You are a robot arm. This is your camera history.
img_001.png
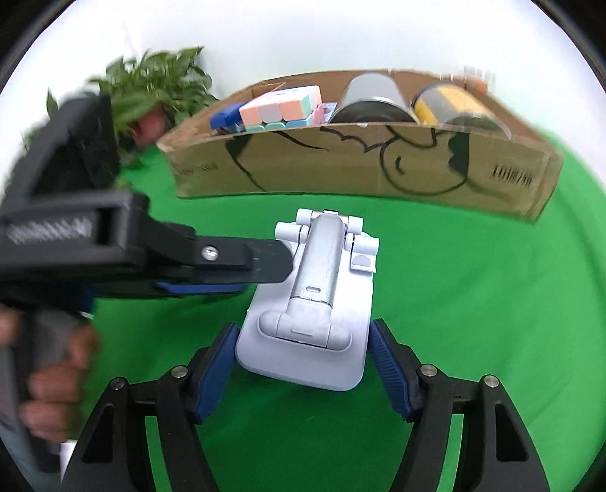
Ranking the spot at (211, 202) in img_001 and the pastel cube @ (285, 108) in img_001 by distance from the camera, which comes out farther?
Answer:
The spot at (211, 202) in img_001
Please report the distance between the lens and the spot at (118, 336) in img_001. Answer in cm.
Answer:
16.9 cm
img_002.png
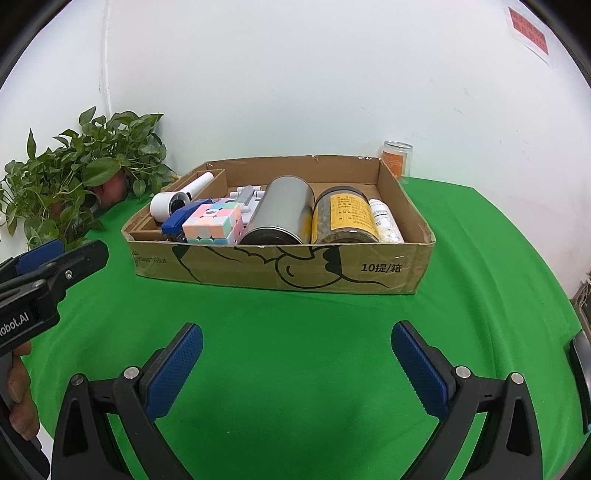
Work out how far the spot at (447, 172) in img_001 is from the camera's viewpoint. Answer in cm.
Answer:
16.1 cm
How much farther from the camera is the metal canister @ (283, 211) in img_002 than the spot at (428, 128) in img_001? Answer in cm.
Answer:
16.7 cm
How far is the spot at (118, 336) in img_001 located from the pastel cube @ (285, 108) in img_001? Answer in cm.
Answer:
26.7 cm
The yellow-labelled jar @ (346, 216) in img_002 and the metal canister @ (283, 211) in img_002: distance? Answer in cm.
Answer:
8.4 cm
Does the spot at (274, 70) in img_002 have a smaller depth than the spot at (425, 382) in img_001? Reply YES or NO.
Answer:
NO
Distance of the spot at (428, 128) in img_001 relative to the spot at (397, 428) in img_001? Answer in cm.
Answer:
20.0 cm
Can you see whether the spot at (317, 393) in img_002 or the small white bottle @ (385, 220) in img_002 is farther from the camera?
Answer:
The small white bottle @ (385, 220) in img_002
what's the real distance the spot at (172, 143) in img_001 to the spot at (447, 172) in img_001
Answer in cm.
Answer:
34.3 cm
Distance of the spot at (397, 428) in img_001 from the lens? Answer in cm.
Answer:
9.3 cm
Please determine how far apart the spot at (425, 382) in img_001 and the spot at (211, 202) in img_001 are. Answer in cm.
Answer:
27.1 cm
